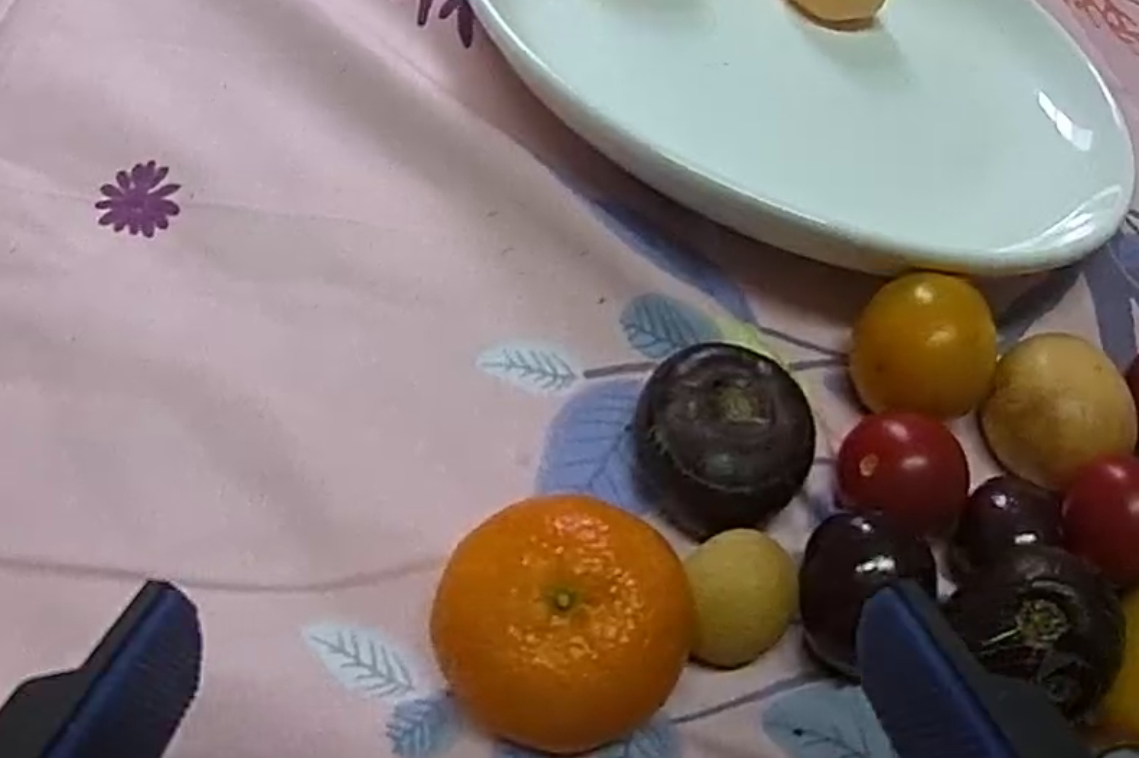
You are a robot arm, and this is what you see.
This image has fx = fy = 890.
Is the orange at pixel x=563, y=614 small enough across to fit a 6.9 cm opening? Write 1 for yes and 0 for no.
1
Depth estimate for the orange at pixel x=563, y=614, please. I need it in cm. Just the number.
13.7
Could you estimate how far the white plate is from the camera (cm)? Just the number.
29.2
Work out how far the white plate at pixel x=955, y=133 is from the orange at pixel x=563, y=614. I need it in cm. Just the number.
24.7
